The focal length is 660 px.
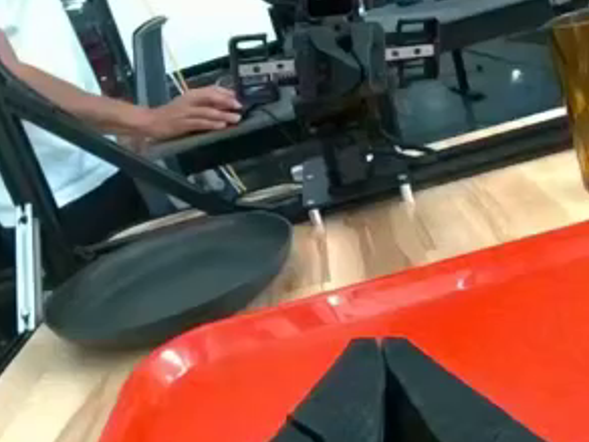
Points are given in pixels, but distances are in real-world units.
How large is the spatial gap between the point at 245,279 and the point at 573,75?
0.337 metres

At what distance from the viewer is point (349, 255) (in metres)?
0.639

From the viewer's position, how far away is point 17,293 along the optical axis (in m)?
0.772

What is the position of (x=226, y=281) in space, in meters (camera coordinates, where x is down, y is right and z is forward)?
(0.060, -0.065, 0.642)

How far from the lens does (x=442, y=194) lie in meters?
0.719

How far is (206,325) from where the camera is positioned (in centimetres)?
51.5

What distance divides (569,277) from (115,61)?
3.303m

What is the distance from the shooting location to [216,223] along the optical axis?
0.759 m

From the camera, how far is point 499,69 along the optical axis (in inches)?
134.23

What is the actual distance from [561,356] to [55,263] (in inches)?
23.62

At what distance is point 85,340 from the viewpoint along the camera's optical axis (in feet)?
1.814

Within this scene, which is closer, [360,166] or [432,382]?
[432,382]

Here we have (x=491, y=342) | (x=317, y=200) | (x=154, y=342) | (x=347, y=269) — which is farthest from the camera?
(x=317, y=200)

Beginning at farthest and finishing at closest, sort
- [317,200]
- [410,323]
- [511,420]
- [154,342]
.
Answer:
[317,200], [154,342], [410,323], [511,420]

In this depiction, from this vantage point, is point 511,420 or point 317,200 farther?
point 317,200

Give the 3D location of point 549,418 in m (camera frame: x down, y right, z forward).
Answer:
(0.106, 0.137, 0.339)

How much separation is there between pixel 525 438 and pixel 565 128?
2.539 feet

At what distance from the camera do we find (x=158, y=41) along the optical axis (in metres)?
2.260

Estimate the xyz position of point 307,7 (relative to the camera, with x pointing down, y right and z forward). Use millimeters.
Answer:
(-186, 12, 580)

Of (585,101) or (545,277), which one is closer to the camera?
(545,277)

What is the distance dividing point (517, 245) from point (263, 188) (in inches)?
18.80

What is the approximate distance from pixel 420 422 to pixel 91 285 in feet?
2.198

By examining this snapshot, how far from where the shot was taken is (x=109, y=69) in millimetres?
3544
